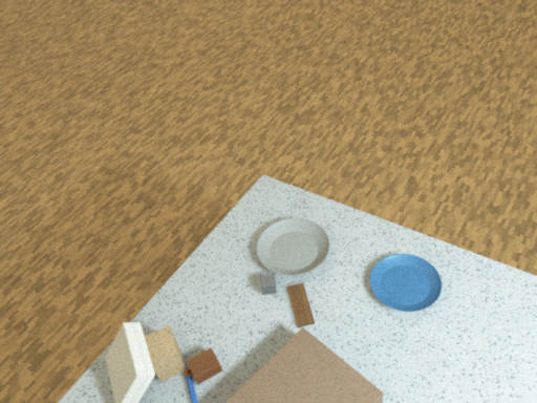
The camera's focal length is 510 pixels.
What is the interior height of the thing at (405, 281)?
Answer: 11 millimeters.
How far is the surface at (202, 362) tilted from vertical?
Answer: 90 degrees.
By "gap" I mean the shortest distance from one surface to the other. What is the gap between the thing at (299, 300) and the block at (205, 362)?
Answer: 160 millimeters.
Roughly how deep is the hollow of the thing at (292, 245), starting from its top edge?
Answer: 17 millimeters.
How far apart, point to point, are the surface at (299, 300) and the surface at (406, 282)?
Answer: 215 millimeters.
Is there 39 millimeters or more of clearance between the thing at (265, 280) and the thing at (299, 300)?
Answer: No.
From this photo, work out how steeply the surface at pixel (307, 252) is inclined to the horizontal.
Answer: 0 degrees.
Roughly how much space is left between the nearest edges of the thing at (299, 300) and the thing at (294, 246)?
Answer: 18 millimeters.
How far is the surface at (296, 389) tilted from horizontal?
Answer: 0 degrees.
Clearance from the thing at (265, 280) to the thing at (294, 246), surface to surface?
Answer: 9 millimeters.
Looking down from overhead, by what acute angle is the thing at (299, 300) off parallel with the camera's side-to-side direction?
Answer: 79 degrees.
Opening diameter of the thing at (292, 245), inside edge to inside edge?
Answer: 154 millimeters.
